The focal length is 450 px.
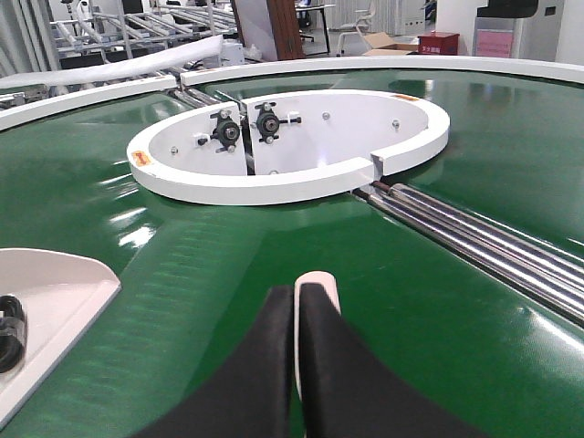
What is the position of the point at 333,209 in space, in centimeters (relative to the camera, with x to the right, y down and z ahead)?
(5.9, 0.9, 65.2)

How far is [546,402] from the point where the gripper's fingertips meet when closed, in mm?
315

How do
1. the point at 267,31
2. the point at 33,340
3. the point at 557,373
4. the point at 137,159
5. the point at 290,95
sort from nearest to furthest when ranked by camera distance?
the point at 557,373 → the point at 33,340 → the point at 137,159 → the point at 290,95 → the point at 267,31

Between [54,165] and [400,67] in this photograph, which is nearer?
[54,165]

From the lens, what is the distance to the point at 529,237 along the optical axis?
0.549m

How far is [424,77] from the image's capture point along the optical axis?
1.432 meters

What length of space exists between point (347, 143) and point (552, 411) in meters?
0.873

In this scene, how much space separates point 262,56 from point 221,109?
1232mm

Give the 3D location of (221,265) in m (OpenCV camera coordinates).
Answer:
(-0.087, 0.075, 0.545)

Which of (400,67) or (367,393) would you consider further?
(400,67)

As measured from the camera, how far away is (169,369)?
0.403m

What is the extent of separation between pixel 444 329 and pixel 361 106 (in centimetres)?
78.9

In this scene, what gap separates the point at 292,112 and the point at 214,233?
628 millimetres

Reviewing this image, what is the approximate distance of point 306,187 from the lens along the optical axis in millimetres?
663

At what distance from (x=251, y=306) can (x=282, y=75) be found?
1340 mm

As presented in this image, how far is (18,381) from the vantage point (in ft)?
1.306

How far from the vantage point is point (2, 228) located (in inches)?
26.79

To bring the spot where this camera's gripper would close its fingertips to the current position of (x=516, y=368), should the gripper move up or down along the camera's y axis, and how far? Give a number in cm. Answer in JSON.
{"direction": "down", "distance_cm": 10.6}

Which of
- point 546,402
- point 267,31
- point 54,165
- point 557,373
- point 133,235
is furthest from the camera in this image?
point 267,31

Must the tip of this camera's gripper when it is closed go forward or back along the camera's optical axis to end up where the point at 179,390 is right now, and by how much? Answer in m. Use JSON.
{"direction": "forward", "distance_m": 0.261}

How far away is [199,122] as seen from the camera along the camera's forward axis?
1059 mm

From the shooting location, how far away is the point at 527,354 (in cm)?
38.5

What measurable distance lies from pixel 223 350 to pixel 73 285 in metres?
0.221

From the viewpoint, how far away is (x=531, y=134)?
877mm

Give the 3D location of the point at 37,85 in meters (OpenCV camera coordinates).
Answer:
(-1.017, -0.470, 1.809)

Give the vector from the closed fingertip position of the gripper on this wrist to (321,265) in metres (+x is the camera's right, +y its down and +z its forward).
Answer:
(0.034, 0.043, 0.409)

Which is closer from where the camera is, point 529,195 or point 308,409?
point 308,409
